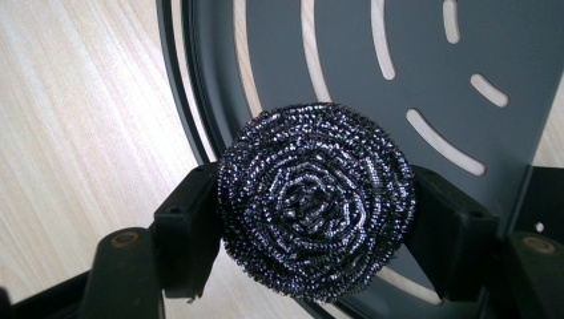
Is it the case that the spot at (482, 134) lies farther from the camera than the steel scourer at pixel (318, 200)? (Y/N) Y.
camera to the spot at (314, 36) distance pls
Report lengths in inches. 6.6 inches, roughly.
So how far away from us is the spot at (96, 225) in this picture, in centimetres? Roughly 18.6 centimetres from the viewpoint.
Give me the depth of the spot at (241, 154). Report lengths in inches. I'd estimate 3.2 inches.
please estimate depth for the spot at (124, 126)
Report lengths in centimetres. The spot at (124, 126) sits about 18.0 centimetres away.
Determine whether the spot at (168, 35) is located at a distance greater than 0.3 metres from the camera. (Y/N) N.
